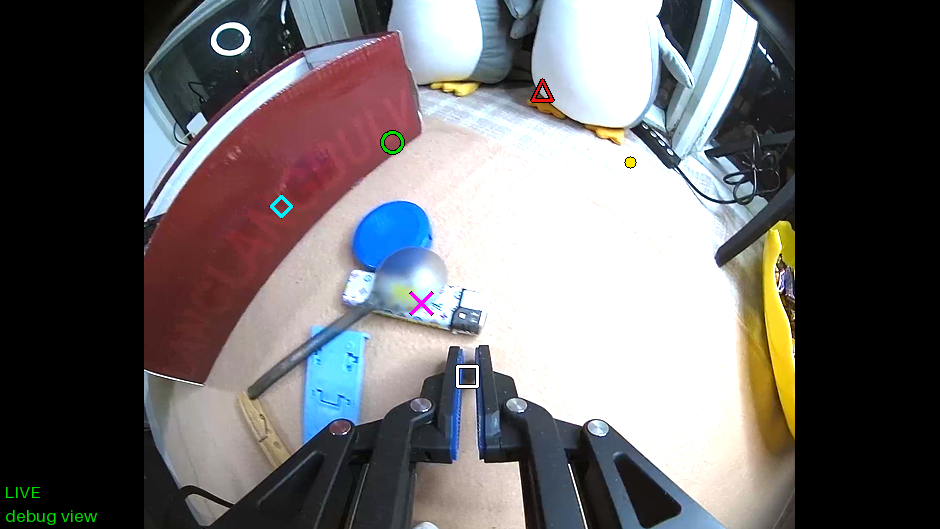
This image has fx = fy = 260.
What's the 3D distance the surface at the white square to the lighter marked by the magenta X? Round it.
0.04 m

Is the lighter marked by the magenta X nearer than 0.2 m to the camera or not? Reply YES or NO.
YES

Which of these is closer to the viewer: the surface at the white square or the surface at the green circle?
the surface at the white square

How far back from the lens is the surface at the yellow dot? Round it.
0.19 m

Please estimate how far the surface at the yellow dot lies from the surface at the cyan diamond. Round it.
0.28 m

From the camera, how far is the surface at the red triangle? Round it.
0.21 m

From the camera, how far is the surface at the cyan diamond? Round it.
0.14 m

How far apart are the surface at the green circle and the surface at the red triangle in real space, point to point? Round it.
0.15 m

